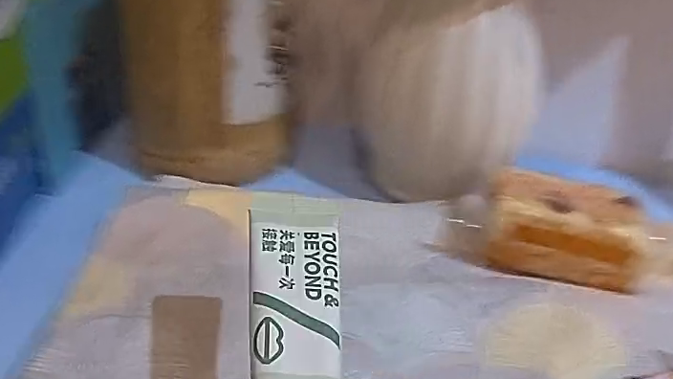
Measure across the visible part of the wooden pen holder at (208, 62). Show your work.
Physical size ≈ 7.8 cm
Opposite edges: (125, 67), (281, 63)
Apparent size = √((281 - 125)² + (67 - 63)²) = 156 px
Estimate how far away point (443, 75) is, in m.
0.242
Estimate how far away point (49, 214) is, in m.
0.282
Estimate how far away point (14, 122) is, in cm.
24.8
